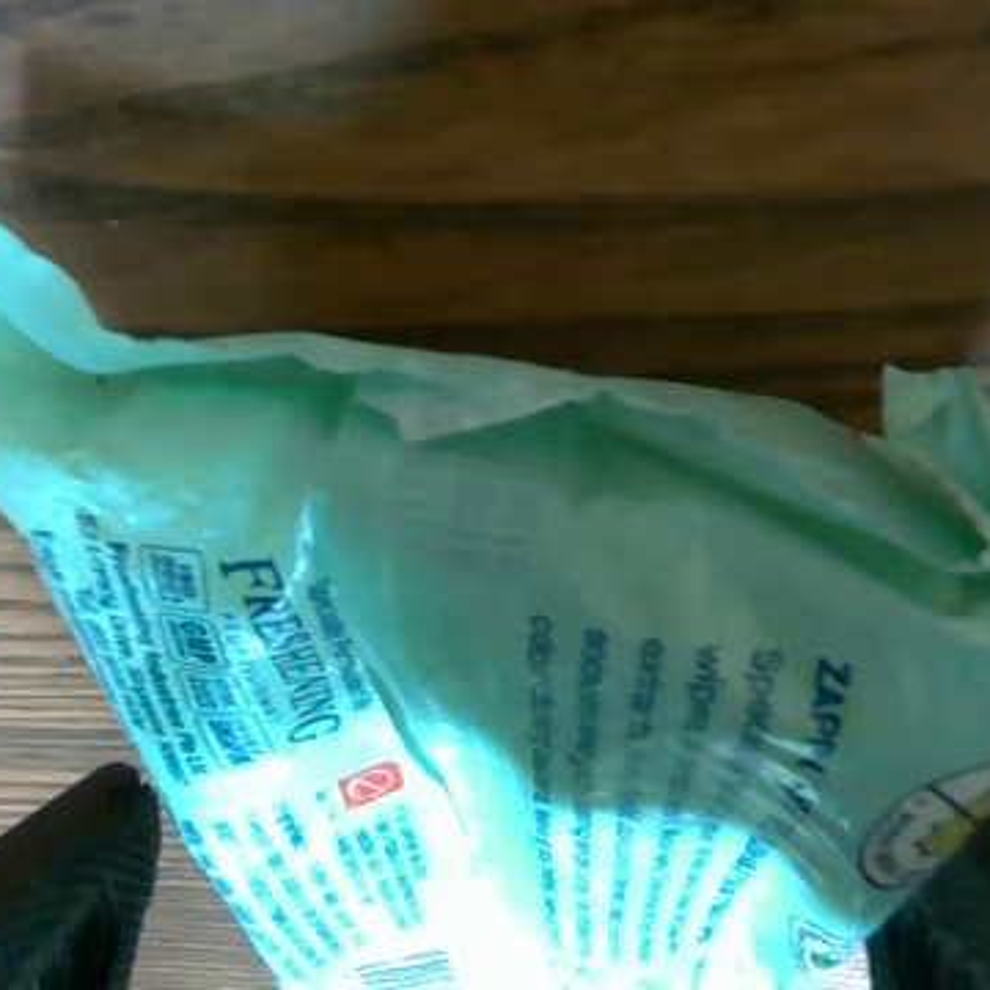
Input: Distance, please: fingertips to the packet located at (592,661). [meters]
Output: 0.04 m, roughly.
